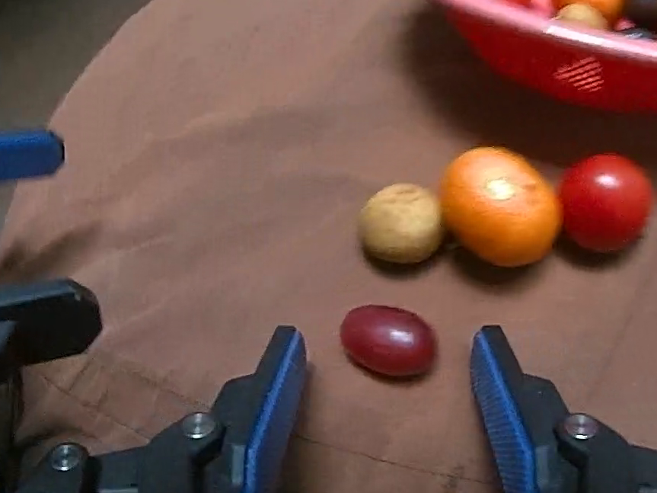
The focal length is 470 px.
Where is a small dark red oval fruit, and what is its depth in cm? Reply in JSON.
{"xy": [390, 342], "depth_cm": 11.9}
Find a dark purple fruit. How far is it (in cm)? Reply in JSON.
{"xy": [644, 5], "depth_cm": 17.3}
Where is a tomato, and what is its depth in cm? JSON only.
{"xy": [606, 194], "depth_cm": 12.2}
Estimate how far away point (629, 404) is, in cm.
11.3
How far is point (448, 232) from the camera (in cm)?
15.2
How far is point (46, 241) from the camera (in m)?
0.18
